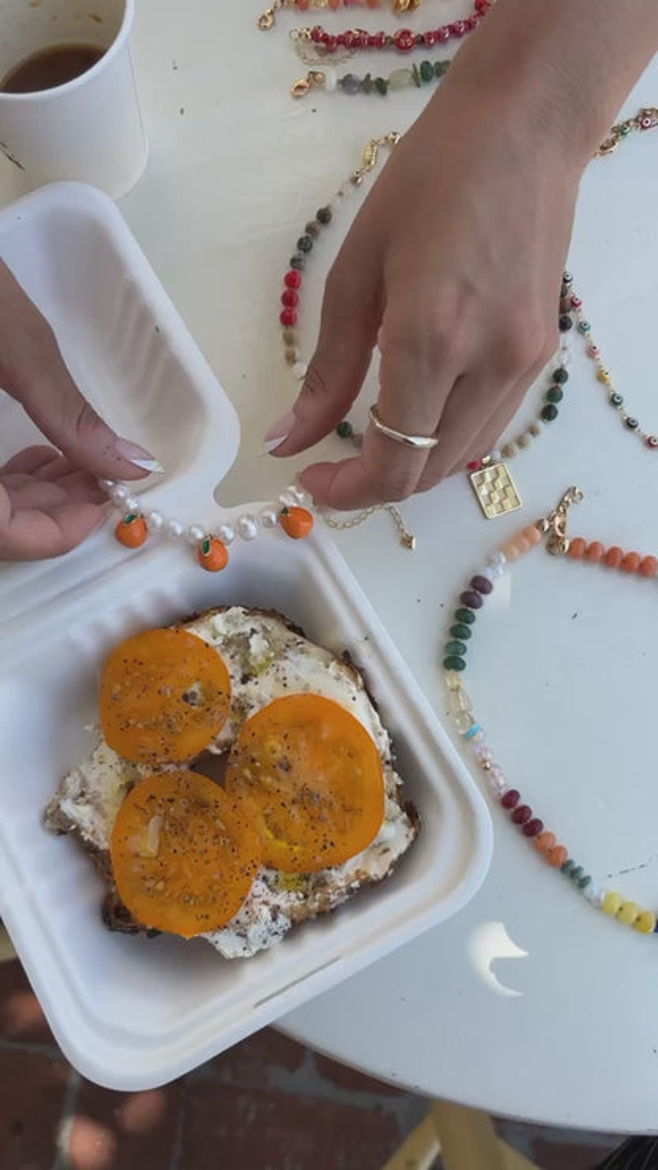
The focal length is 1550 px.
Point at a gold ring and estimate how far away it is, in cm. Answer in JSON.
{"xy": [402, 435], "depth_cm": 45.1}
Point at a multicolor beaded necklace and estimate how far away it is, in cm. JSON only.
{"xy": [491, 464], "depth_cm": 56.4}
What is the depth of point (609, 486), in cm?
56.9
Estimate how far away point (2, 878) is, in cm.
47.3
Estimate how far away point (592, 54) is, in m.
0.44
